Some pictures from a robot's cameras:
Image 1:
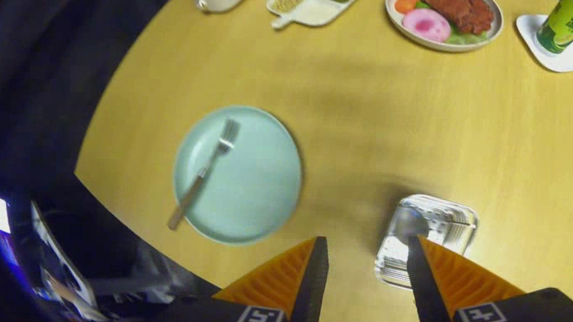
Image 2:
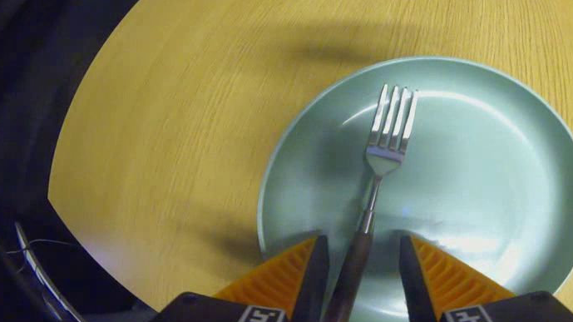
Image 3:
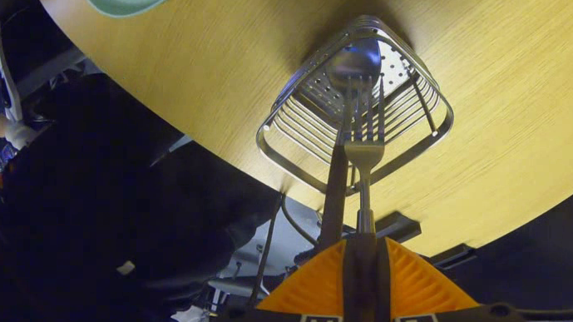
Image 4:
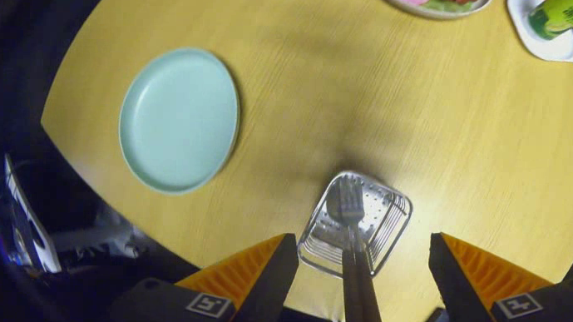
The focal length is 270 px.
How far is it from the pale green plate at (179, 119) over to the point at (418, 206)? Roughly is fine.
34 cm

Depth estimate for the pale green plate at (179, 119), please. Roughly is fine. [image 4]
37 cm

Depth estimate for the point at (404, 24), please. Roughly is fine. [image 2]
19 cm

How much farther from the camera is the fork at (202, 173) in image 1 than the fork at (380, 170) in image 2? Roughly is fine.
24 cm

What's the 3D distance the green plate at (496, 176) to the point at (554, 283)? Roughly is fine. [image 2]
10 cm

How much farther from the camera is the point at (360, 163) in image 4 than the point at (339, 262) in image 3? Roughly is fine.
19 cm

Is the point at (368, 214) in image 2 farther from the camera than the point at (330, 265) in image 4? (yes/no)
no

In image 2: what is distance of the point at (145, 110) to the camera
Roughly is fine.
27 cm

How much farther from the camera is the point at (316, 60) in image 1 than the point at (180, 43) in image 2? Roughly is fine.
12 cm

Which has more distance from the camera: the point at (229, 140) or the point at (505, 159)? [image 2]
the point at (229, 140)

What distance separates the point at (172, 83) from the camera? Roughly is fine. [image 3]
27 cm

